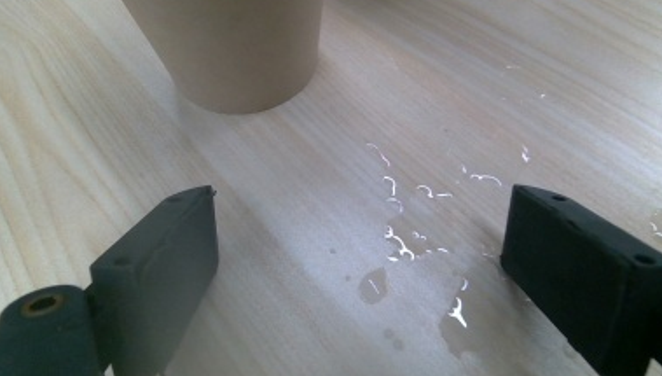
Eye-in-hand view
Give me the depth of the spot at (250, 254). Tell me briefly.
The spot at (250, 254) appears at a camera distance of 10.5 cm.
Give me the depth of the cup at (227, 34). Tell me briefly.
The cup at (227, 34) appears at a camera distance of 9.5 cm.
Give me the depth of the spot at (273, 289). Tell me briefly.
The spot at (273, 289) appears at a camera distance of 10.0 cm.
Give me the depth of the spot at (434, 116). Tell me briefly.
The spot at (434, 116) appears at a camera distance of 12.7 cm.
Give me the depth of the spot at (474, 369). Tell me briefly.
The spot at (474, 369) appears at a camera distance of 9.1 cm.
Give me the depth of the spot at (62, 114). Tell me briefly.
The spot at (62, 114) appears at a camera distance of 12.7 cm.
